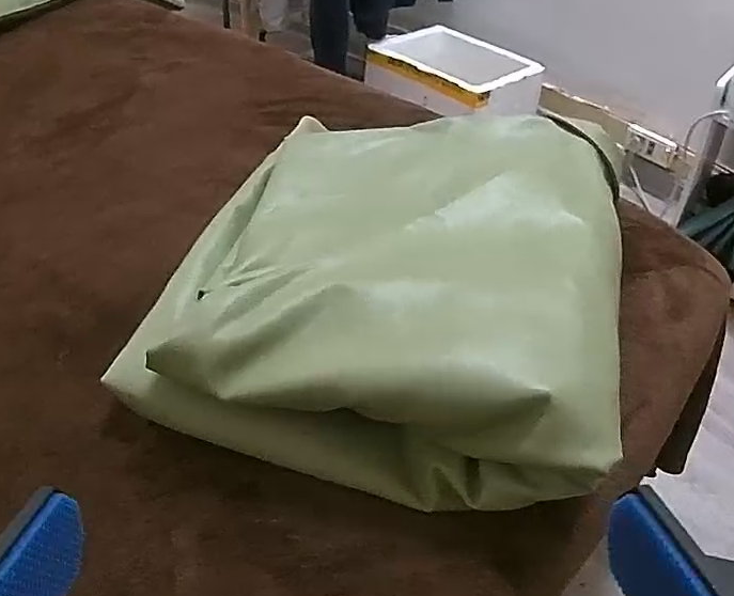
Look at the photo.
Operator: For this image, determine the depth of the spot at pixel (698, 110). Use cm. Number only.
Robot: 126.7
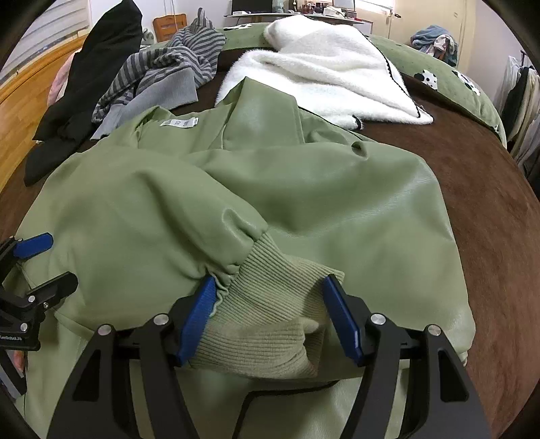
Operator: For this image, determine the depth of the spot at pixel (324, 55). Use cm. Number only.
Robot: 32.6
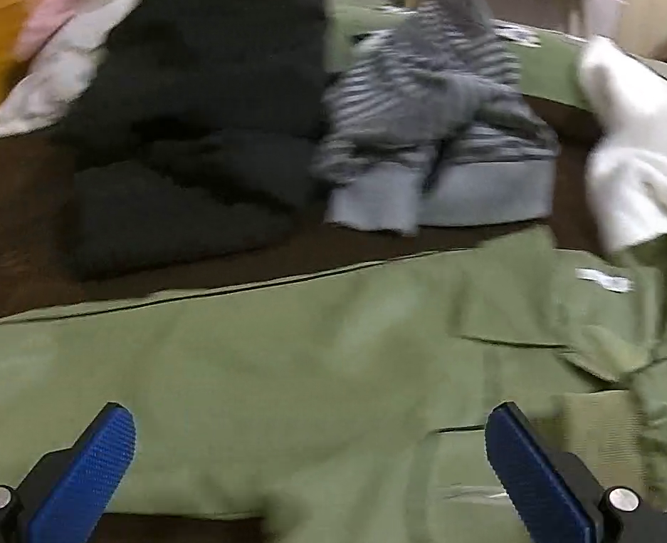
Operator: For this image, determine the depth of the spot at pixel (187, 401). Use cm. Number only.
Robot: 27.6
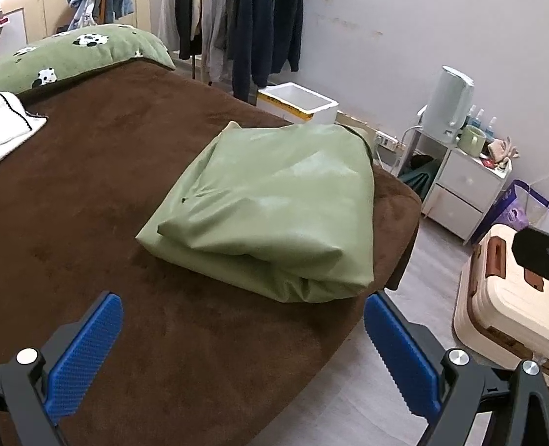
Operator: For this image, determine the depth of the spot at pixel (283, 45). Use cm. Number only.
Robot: 134.2
